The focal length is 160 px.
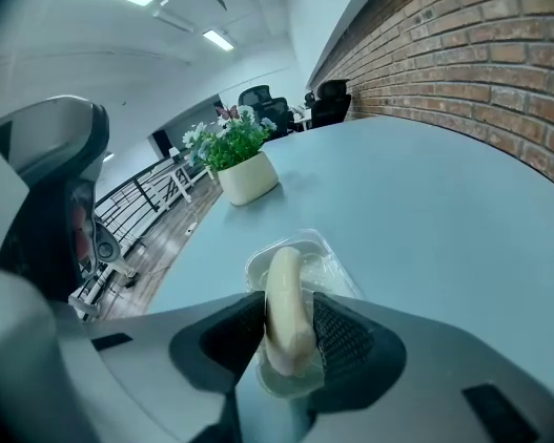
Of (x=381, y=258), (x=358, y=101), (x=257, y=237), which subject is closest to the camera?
(x=381, y=258)

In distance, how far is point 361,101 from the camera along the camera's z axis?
1.01 m

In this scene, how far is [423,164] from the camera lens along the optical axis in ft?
0.78

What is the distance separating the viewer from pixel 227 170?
297 millimetres

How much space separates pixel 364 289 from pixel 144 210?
13.582 feet

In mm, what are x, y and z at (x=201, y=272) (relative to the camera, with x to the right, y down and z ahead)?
(-108, 72, 213)

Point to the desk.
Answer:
(440,207)

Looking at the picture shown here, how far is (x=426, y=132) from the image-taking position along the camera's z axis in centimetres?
36.6

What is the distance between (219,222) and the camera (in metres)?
0.31

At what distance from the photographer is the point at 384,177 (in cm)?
24.6

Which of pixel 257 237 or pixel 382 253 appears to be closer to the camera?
pixel 382 253

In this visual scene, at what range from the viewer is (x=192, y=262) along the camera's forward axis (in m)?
0.24

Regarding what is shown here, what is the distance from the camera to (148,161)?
13.445 ft

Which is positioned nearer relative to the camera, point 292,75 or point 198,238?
point 198,238

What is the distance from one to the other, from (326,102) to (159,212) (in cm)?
374.5

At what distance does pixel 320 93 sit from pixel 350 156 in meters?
1.07

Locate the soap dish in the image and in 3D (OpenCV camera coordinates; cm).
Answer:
(325,258), at (5.1, 4.0, 16.1)

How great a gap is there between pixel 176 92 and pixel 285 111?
4.49 m

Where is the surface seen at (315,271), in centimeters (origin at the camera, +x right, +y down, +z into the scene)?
(3.9, 5.1, 15.3)
